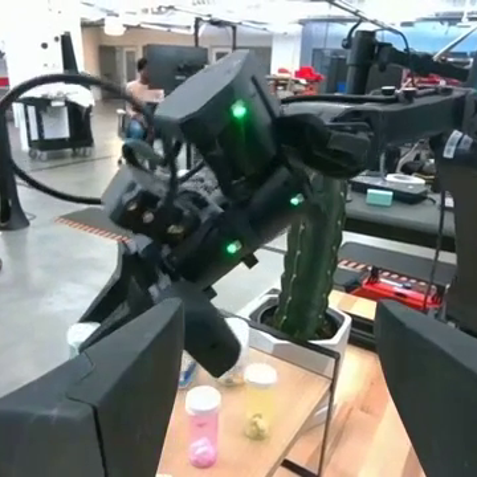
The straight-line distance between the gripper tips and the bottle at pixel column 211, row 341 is 16.2 cm.
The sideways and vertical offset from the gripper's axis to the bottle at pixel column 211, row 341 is 3.0 cm to the left and 9.1 cm down.
